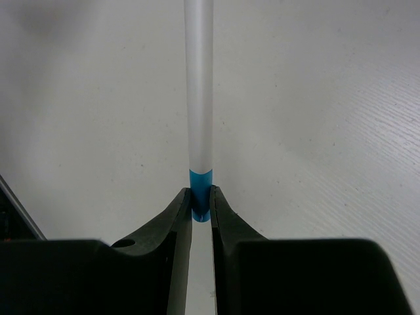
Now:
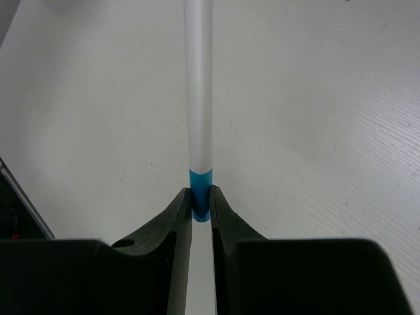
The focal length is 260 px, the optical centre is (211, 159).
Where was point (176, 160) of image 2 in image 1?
[167, 160]
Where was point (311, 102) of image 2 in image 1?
[307, 97]
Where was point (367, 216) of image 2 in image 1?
[368, 218]
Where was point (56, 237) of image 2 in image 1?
[48, 240]
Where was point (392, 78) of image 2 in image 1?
[394, 69]
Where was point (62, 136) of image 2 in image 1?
[50, 136]
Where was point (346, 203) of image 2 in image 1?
[345, 204]
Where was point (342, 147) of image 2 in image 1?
[341, 145]
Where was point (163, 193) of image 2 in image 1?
[154, 195]
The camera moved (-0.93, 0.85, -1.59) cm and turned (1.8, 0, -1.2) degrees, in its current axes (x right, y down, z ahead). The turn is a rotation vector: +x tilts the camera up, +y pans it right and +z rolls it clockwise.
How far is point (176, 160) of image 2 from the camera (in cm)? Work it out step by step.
Match in image 1: (167, 160)
Lens distortion: small
With the camera's turn undone = (167, 160) rotated by (-1.8, 0, 1.2) degrees = (167, 167)
Disparity in x = 167 − 176 = -9 px, too small to triangulate
Depth ≈ 33.5 cm
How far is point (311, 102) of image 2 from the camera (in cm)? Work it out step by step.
Match in image 1: (307, 97)
Lens distortion: small
With the camera's turn undone = (307, 97) rotated by (-1.8, 0, 1.2) degrees = (308, 108)
Disparity in y = 108 − 102 = 6 px, too small to triangulate
Depth ≈ 26.9 cm
